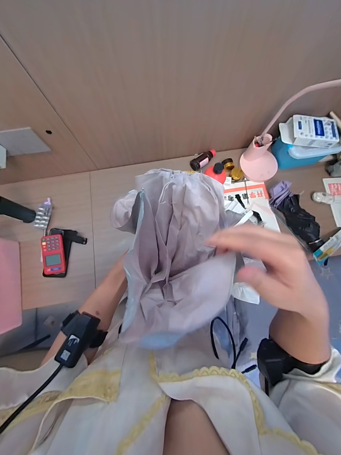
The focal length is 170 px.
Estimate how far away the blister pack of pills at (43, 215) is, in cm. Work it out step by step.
Edge pixels: (47, 204), (39, 229)
Actual size ≈ 9.7 cm
Apparent size = √((47 − 39)² + (229 − 204)²) = 26 px
Distance from the camera = focal length × actual size / apparent size = 170 × 9.7 / 26 = 63.4 cm
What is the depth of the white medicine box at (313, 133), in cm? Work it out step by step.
Edge pixels: (278, 128), (338, 133)
Actual size ≈ 20.6 cm
Apparent size = √((338 − 278)² + (133 − 128)²) = 60 px
Distance from the camera = focal length × actual size / apparent size = 170 × 20.6 / 60 = 58.4 cm
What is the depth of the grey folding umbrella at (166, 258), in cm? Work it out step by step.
Edge pixels: (167, 169), (167, 347)
Actual size ≈ 27.3 cm
Apparent size = 347 − 169 = 178 px
Distance from the camera = focal length × actual size / apparent size = 170 × 27.3 / 178 = 26.1 cm
